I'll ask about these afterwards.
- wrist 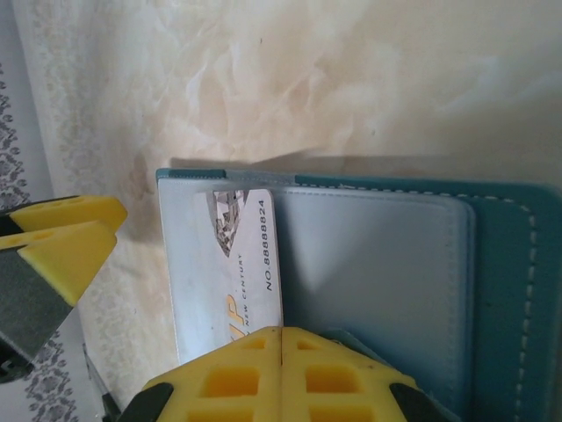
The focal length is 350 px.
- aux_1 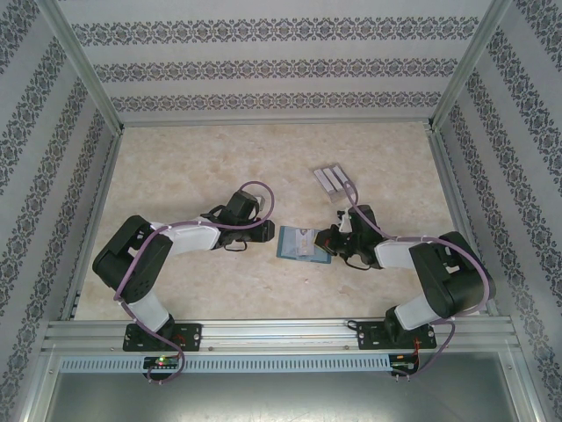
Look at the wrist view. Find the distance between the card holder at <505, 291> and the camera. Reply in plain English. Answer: It's roughly 5.6 cm from the lens.
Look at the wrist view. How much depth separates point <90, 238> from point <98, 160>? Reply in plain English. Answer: Estimated 12.6 cm.
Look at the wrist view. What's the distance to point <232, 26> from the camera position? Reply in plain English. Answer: 11.3 cm or so.
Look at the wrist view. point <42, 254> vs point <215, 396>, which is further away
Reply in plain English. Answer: Point <42, 254> is further.
